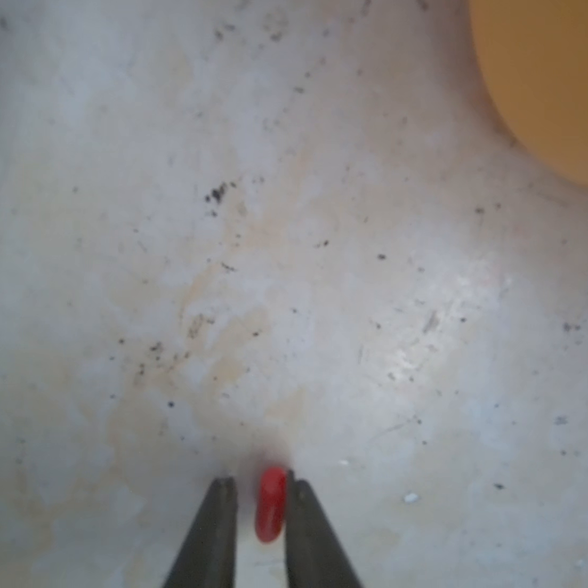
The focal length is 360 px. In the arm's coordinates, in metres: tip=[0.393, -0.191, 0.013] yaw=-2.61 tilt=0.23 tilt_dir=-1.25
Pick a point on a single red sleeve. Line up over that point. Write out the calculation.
Single red sleeve: pixel (271, 502)
Going straight down, the gripper lands at: (248, 487)
Offset right in the picture ≈ 0.006 m
Offset up in the picture ≈ -0.002 m
Picture right, in the arm's axes = (cos(yaw), sin(yaw)) = (cos(-2.61), sin(-2.61)) = (-0.862, -0.507)
Picture up, in the arm's axes = (-sin(yaw), cos(yaw)) = (0.507, -0.862)
Move = offset right × picture right + offset up × picture up = 0.006 × (-0.862, -0.507) + (-0.002) × (0.507, -0.862) = (-0.006, -0.001) m
Goal = tip + move = (0.393, -0.191) + (-0.006, -0.001) = (0.387, -0.192) m
Distance to move = √((-0.006)² + (-0.001)²) = 0.006 m
Lined up before moving (within 0.02 m)? 0.006 < 0.02, so yes
